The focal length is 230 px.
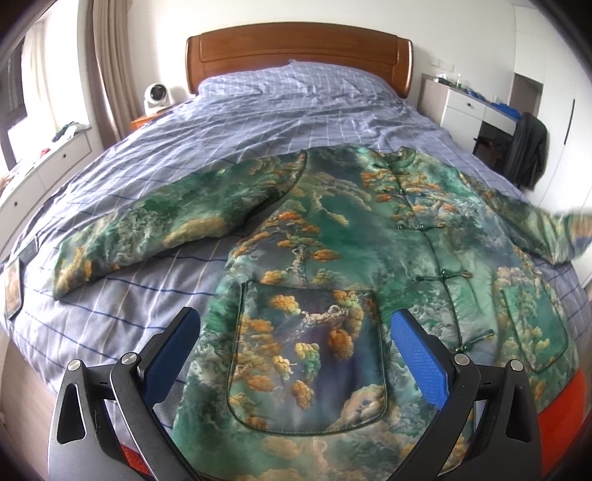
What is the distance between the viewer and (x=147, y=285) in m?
0.24

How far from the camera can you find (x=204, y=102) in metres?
1.02

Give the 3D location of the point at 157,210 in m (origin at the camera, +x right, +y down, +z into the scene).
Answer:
(-0.202, -0.052, 0.292)

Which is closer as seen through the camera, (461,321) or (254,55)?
(461,321)

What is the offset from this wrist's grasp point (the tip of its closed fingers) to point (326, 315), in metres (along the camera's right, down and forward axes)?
(0.030, 0.029, 0.072)

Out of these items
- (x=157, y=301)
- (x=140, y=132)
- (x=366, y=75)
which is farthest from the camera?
(x=366, y=75)

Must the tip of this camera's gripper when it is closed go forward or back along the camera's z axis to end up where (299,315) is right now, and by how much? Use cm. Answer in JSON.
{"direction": "forward", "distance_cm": 7.2}

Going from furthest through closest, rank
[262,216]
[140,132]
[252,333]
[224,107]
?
[224,107], [140,132], [262,216], [252,333]

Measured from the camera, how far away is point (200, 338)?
18.6 cm

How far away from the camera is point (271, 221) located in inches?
11.36

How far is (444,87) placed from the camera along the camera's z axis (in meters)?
1.11

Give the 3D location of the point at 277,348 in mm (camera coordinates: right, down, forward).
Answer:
(-14, 88, 181)

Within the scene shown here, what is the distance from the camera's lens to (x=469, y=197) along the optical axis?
1.187 ft

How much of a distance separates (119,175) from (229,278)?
0.48 m

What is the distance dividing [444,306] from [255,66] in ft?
6.13

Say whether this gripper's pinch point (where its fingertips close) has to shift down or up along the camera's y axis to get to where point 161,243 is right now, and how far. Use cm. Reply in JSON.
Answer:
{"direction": "up", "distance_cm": 3.8}

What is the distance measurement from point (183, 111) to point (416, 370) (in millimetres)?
1317

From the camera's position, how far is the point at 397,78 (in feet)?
4.33

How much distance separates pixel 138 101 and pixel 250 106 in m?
1.67

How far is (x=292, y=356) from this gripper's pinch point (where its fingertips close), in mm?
74

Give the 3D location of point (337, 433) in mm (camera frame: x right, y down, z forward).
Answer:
(34, 147, 131)

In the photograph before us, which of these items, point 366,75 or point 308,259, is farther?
point 366,75

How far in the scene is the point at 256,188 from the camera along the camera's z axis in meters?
0.32

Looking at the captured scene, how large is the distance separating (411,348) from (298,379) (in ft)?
0.37

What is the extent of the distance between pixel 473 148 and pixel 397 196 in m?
1.81

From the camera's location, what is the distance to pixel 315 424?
0.14 m

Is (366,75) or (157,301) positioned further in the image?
(366,75)
